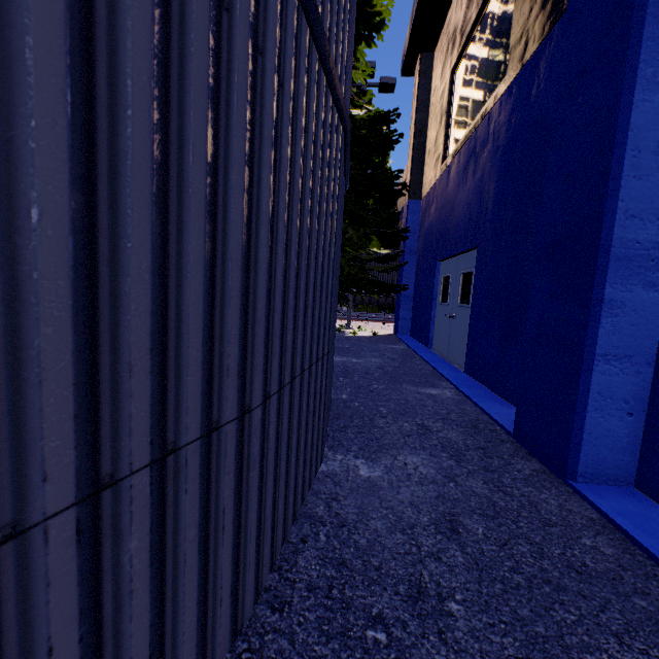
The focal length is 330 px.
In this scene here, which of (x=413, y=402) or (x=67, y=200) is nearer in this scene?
(x=67, y=200)

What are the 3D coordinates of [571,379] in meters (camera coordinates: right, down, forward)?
(2.03, 0.42, 2.75)

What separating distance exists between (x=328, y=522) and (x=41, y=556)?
5.75ft

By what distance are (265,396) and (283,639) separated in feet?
3.34

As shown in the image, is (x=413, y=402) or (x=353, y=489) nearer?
(x=353, y=489)

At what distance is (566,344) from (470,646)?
238cm

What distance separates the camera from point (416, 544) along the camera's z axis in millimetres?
1975

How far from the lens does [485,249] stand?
597 cm

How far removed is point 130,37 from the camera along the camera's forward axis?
28.4 inches

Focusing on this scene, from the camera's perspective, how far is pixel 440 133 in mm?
9938

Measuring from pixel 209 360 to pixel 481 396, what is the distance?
486 centimetres

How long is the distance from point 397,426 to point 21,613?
3.46m

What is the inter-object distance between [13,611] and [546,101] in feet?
20.2

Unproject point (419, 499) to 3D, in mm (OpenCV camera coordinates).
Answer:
(660, 1248, 2412)

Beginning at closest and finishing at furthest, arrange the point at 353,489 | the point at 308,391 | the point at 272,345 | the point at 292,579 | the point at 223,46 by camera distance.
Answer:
1. the point at 223,46
2. the point at 272,345
3. the point at 292,579
4. the point at 308,391
5. the point at 353,489

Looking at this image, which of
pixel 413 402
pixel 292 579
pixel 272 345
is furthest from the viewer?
pixel 413 402

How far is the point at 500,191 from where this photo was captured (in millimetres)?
5500

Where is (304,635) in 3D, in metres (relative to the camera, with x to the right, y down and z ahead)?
(-0.11, 1.31, 1.41)

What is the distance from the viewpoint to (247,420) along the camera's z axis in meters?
1.30

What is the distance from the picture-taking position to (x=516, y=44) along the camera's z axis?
529 cm

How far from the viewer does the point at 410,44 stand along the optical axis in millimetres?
11242

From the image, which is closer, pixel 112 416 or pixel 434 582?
pixel 112 416

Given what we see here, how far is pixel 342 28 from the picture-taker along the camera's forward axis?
7.44 feet
